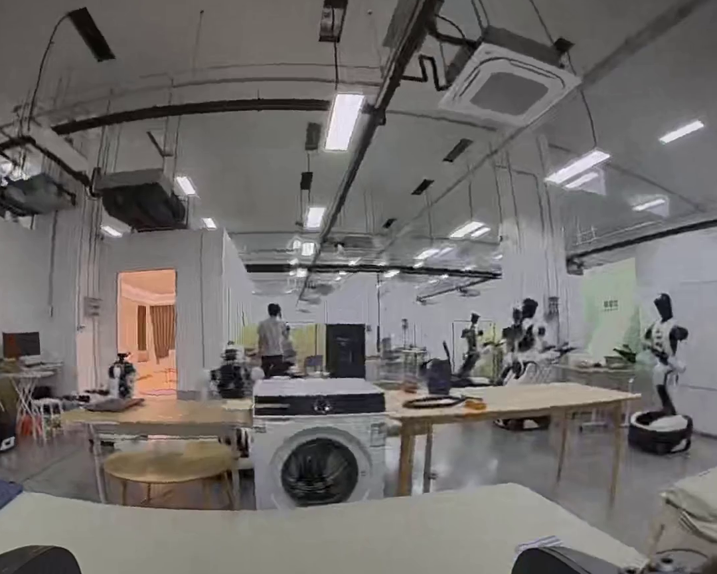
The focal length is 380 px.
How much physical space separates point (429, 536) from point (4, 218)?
6806 mm

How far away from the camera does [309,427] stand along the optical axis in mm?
1528

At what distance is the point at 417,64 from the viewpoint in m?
3.74

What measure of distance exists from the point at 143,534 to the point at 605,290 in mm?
5874

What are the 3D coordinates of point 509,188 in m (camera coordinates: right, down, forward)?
(2.940, -1.984, 6.994)

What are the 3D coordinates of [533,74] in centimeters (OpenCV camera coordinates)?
(157.2, -190.9, 285.9)

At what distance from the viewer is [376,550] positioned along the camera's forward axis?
0.76 m

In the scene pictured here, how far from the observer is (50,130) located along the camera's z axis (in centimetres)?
305.9

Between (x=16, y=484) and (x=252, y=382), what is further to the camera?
(x=252, y=382)

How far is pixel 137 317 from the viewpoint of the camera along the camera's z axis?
6063mm

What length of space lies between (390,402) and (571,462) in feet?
8.09

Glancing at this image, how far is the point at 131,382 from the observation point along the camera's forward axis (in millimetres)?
3353

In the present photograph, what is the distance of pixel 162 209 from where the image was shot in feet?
18.02

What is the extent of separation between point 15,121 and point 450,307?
8214 millimetres

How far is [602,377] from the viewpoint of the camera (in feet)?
13.56

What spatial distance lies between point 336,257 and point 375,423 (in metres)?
6.44

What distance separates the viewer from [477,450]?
12.196 feet

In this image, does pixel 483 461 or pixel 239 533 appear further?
pixel 483 461

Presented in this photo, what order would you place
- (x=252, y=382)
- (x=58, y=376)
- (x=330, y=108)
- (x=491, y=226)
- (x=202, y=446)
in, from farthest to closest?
1. (x=491, y=226)
2. (x=58, y=376)
3. (x=330, y=108)
4. (x=252, y=382)
5. (x=202, y=446)

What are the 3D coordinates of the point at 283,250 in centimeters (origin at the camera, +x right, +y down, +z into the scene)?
(-153.4, -79.4, 781.8)

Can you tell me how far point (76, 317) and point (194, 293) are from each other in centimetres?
210.1

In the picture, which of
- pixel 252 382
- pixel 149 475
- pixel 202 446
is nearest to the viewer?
pixel 149 475

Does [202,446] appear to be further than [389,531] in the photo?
Yes
